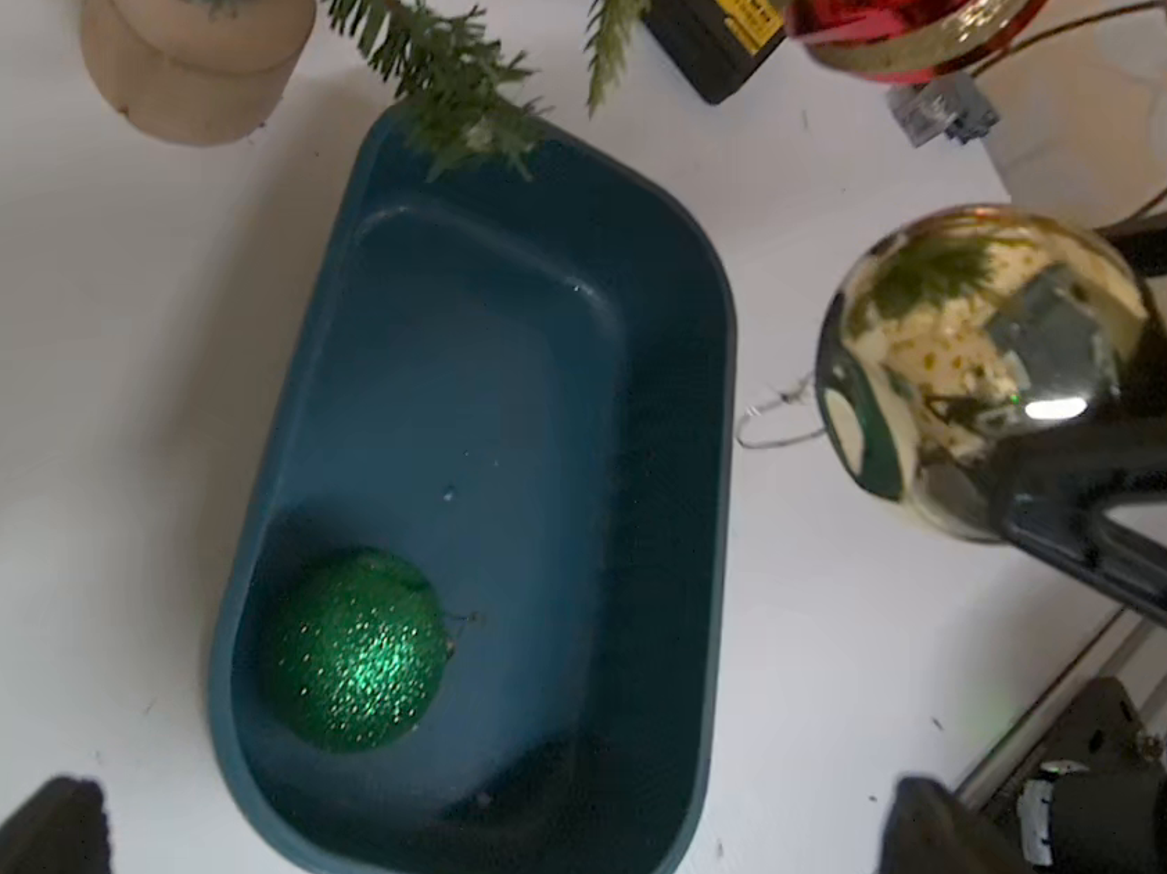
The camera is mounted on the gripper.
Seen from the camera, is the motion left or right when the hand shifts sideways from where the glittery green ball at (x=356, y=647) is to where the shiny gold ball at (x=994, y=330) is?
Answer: Right
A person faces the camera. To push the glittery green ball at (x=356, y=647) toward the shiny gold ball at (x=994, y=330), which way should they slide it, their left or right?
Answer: Left
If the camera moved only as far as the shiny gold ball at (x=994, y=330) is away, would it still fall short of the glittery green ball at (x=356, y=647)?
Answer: Yes
